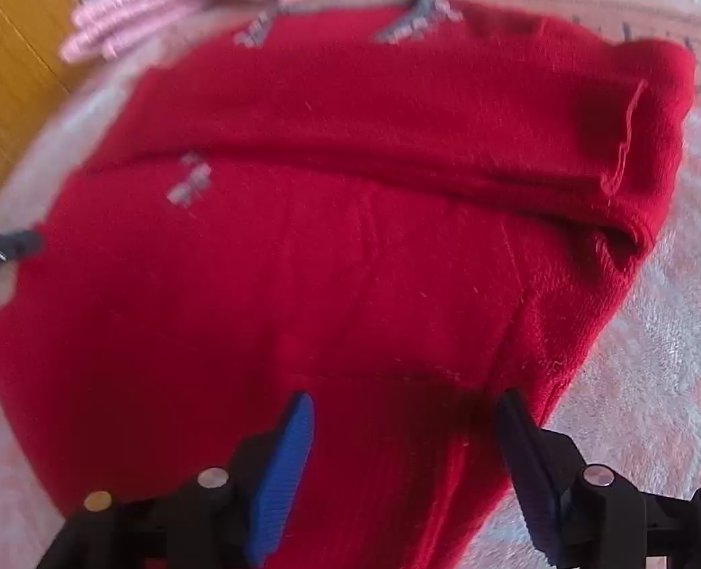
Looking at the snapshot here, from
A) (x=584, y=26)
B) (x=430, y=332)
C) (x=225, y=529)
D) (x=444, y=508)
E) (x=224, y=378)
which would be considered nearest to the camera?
(x=225, y=529)

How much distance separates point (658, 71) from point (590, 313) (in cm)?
12.8

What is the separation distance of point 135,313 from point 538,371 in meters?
0.195

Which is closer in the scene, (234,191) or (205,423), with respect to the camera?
(205,423)

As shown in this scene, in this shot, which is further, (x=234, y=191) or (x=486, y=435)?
(x=234, y=191)

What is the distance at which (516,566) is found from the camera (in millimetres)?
97

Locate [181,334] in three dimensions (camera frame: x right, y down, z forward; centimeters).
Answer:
(-8.1, 2.3, 18.3)

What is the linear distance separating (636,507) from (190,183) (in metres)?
0.258

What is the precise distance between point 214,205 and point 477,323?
0.504ft

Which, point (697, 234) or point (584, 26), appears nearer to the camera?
point (697, 234)

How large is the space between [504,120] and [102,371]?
0.241 m

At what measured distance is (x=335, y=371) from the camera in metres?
0.148

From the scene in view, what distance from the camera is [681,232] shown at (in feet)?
0.403

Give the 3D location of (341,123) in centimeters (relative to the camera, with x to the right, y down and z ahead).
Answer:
(-0.6, -8.2, 20.0)

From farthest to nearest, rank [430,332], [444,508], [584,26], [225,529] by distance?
[584,26]
[430,332]
[444,508]
[225,529]

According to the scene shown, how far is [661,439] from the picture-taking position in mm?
96

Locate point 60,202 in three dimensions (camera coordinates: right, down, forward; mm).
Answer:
(-282, -78, 321)

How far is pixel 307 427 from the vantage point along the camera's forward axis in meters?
0.116

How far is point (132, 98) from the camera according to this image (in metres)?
0.359

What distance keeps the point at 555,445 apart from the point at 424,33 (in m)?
0.253

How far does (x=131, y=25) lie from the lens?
491mm

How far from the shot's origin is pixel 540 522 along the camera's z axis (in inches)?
2.76

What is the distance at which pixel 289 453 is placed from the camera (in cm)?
9.9
